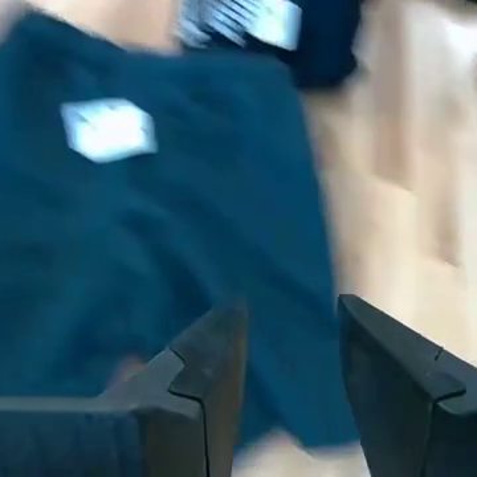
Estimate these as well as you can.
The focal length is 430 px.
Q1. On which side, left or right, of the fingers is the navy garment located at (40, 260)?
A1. I'd say left.

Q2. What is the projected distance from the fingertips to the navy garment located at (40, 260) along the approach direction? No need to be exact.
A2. Roughly 16 cm ahead of the tips.

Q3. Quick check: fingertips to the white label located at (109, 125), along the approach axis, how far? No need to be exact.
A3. Something like 24 cm.

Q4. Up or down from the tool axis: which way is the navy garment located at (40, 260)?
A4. Move down.

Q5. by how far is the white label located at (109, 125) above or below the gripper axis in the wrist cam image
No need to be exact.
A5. It's 3 cm up.

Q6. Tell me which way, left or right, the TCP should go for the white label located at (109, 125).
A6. The answer is left.

